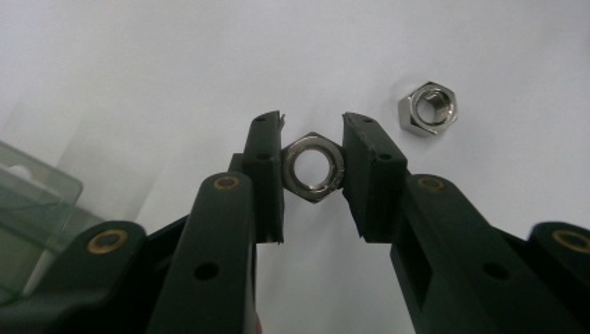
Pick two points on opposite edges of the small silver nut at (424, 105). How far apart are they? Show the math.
Real size ≈ 2.1 cm
Edges: (415, 90), (441, 131)
Size in pixels = sqrt((441 - 415)^2 + (131 - 90)^2) = 49 px
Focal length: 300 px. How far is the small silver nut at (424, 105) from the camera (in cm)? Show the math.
Distance = focal length * real size / size in pixels = 300 * 2.1 / 49 = 12.9 cm
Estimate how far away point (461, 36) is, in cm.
14.0
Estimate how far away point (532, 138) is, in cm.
14.0
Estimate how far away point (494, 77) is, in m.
0.140
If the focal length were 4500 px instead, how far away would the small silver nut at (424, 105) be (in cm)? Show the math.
Distance = focal length * real size / size in pixels = 4500 * 2.1 / 49 = 192.9 cm
